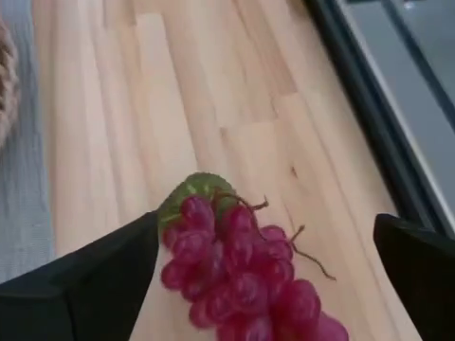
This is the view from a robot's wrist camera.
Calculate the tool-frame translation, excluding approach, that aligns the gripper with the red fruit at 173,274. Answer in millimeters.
Left by 46 mm, then down by 49 mm
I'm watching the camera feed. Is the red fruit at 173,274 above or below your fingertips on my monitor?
Below
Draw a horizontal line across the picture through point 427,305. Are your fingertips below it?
No
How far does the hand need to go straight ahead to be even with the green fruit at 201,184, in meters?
About 0.074 m
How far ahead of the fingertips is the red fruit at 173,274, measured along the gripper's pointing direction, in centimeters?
About 3.3 cm
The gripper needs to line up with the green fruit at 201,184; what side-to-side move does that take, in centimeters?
Left by 3.5 cm
